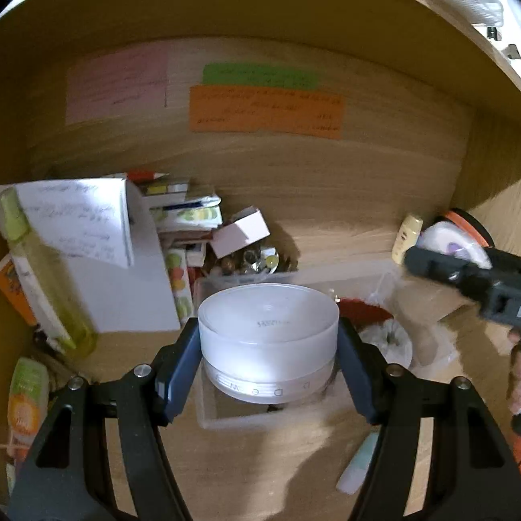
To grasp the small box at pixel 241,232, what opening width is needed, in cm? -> 3.6 centimetres.
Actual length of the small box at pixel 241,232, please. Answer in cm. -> 7.2 centimetres.
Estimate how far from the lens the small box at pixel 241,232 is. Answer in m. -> 0.293 metres.
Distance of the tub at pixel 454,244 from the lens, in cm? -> 17.3 centimetres.
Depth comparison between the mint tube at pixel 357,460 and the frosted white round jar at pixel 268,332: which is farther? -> The mint tube.
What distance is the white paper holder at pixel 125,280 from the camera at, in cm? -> 23.0 centimetres.
